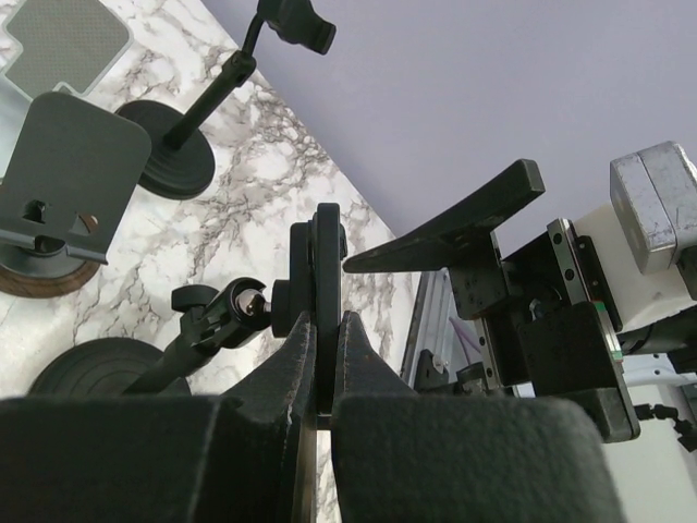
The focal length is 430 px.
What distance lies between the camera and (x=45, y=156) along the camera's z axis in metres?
0.256

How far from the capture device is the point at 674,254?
6.25 inches

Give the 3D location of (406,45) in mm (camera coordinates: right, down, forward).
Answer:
(79, -319, 610)

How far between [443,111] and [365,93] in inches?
4.93

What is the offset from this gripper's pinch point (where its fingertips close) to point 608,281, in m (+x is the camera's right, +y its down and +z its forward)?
(0.127, -0.012, 0.050)

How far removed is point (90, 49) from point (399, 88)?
0.441 meters

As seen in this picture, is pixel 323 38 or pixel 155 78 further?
pixel 155 78

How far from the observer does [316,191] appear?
2.108 ft

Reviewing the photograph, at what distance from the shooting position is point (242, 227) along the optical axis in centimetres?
49.7

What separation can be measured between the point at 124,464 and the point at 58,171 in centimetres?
29.7

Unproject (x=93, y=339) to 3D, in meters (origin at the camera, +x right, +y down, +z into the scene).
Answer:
(-0.201, 0.056, 0.328)

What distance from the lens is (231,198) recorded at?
501 millimetres

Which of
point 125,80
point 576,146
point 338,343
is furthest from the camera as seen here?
point 576,146

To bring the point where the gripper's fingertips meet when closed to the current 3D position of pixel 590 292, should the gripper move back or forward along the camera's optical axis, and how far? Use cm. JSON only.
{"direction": "forward", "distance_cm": 5.4}

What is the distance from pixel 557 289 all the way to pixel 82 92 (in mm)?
364

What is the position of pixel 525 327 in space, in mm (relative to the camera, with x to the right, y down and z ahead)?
(92, 32, 227)

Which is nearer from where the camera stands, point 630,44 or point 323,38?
point 323,38

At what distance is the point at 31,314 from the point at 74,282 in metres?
0.036

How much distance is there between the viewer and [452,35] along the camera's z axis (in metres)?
0.589

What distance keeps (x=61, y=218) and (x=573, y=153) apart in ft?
2.147

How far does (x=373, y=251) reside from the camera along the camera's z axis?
259mm

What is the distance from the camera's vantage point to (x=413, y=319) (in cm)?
71.7

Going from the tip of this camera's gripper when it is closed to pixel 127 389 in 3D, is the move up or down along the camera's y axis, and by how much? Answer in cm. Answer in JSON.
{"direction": "down", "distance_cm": 7.1}

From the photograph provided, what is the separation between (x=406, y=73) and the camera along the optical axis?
633 millimetres

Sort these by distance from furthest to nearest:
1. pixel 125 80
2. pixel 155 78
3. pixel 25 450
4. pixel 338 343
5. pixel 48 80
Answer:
pixel 155 78 > pixel 125 80 > pixel 48 80 > pixel 338 343 > pixel 25 450

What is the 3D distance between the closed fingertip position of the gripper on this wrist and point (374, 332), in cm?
47.0
